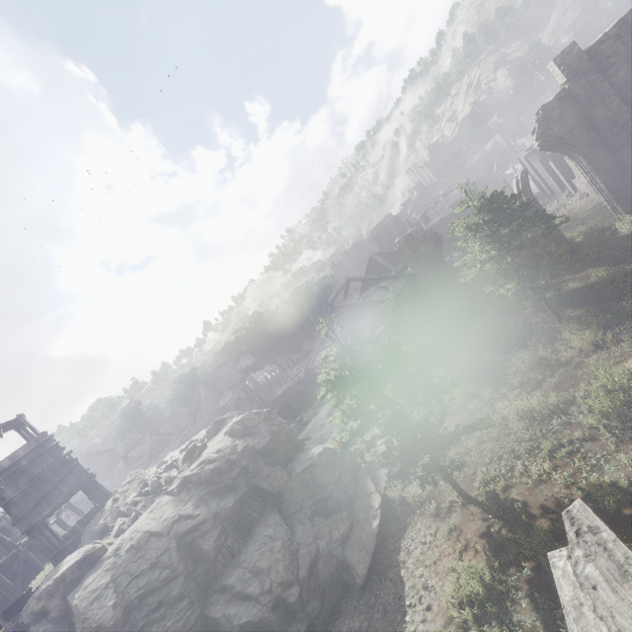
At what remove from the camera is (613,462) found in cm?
926

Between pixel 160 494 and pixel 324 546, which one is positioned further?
pixel 160 494

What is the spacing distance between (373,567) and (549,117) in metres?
27.3

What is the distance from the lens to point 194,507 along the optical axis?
1308 cm

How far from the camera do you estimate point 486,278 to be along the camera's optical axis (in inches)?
1214

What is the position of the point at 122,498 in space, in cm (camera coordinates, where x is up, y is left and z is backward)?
(-1011, 1071, -1753)

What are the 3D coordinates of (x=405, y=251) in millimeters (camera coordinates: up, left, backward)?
(5108, -7057, -24953)

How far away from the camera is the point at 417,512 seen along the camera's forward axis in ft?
40.9

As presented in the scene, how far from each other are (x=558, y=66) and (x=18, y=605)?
42.2 meters

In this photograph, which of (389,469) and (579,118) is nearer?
(389,469)

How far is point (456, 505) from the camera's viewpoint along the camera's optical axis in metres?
11.6

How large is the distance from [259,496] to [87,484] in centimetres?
1260

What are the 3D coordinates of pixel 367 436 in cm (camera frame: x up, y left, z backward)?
(-647, -277, -1691)

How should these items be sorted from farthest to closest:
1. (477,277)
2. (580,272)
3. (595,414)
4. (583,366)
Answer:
1. (477,277)
2. (580,272)
3. (583,366)
4. (595,414)

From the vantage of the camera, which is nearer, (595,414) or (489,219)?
(595,414)

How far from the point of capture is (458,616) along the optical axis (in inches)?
333

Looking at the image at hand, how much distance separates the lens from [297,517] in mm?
13539

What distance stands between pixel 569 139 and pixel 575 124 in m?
0.85

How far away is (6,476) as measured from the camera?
1756 centimetres

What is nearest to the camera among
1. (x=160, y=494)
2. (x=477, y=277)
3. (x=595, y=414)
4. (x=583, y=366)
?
(x=595, y=414)

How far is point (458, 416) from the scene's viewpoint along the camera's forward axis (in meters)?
15.8

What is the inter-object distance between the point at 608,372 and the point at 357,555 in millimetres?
11712

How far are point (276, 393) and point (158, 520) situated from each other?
2355 centimetres
